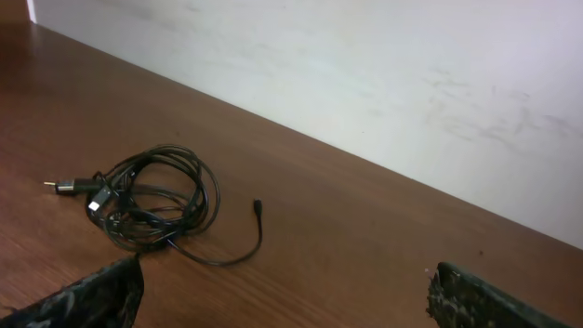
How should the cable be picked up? grasp the coiled bundle, avoid pulling the connectors
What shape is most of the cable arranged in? a loose round coil
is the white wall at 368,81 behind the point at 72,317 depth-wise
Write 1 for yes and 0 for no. 1
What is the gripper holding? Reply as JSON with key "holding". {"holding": null}
